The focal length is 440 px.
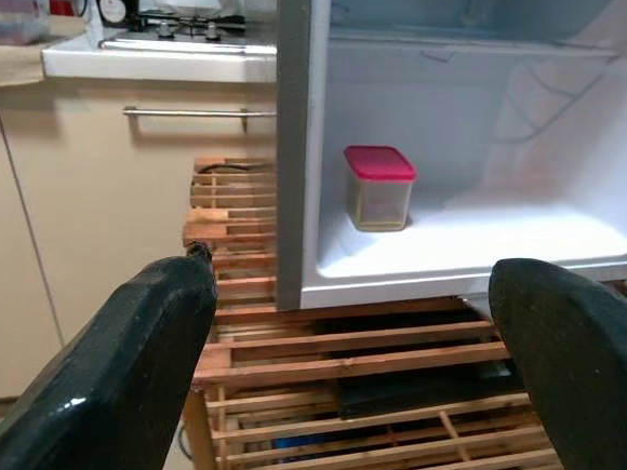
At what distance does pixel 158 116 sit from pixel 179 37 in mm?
158

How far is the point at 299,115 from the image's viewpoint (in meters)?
0.317

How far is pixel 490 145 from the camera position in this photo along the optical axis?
0.578 meters

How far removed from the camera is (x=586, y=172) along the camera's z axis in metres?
0.504

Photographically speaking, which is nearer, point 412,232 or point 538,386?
point 538,386

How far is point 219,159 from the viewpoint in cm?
75.7

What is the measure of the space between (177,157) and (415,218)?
45.0 cm

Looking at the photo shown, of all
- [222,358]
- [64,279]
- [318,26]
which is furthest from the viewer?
[64,279]

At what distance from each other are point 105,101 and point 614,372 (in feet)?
2.519

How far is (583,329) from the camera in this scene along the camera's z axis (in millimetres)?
69

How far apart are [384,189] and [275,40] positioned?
19.7 centimetres

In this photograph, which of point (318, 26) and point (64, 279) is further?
point (64, 279)

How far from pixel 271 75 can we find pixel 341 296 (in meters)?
0.198

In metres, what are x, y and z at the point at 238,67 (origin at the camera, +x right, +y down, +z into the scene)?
(-0.118, -0.263, 0.686)

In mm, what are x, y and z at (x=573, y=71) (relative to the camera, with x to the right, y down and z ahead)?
(303, -190, 501)

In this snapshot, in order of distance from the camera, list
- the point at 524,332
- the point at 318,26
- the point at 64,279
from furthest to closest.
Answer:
the point at 64,279, the point at 318,26, the point at 524,332

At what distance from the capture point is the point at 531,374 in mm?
85

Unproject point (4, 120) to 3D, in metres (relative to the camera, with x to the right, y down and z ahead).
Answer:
(-0.480, -0.178, 0.681)

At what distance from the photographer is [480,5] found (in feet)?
2.041

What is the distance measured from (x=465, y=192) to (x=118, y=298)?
55.7 cm

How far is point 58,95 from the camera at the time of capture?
677 mm

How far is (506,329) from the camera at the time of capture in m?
0.095

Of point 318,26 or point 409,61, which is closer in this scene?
point 318,26
